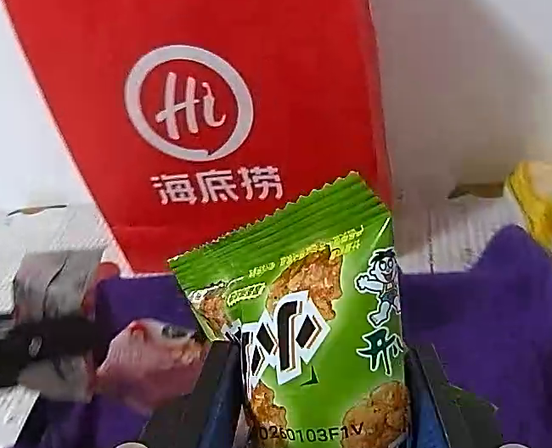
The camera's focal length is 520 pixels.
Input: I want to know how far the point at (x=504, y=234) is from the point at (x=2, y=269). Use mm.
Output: approx. 474 mm
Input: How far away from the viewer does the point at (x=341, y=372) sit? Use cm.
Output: approx. 9.7 cm
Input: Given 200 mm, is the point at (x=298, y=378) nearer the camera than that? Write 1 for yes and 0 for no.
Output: 1
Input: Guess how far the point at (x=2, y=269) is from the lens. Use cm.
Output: approx. 49.3 cm
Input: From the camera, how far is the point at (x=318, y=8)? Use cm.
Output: approx. 26.8 cm
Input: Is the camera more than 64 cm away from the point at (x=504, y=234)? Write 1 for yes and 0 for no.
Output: 0
